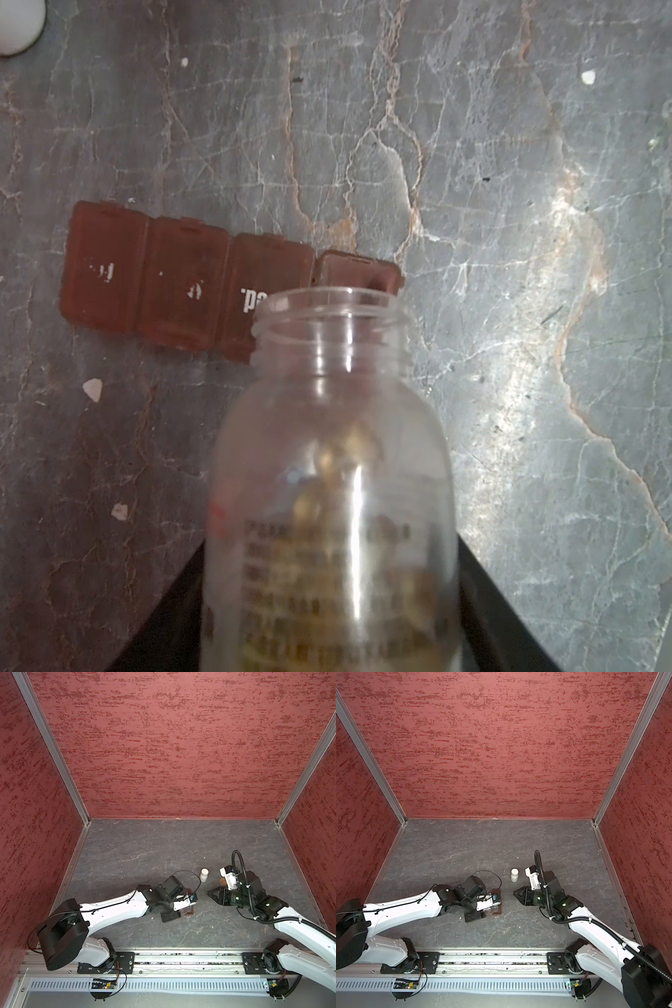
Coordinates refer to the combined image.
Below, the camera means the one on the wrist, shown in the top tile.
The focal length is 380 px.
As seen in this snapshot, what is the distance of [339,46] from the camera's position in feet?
0.458

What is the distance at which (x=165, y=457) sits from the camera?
152 mm

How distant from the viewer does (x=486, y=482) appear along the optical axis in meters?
0.143

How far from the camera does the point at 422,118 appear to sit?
139 millimetres

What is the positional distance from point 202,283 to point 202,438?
61mm

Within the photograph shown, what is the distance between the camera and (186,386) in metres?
0.150

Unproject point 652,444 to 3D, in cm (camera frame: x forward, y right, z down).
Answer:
(13.7, 11.3, 3.6)

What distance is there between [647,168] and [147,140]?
18.4cm

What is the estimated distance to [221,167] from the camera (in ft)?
0.477

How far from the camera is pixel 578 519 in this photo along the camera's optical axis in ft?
0.462

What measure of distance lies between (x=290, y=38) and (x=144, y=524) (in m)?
0.188

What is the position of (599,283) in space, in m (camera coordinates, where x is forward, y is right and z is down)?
(0.136, 0.094, -0.017)

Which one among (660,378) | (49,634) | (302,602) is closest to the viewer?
(302,602)

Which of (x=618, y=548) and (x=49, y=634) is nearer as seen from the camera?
(x=618, y=548)

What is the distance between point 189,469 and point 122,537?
4.0cm

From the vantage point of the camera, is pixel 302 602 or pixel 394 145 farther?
pixel 394 145

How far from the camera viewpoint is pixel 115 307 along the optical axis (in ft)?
0.417

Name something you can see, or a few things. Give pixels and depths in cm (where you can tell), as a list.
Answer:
- clear bottle (332, 465)
- pill organizer (145, 285): 12.6 cm
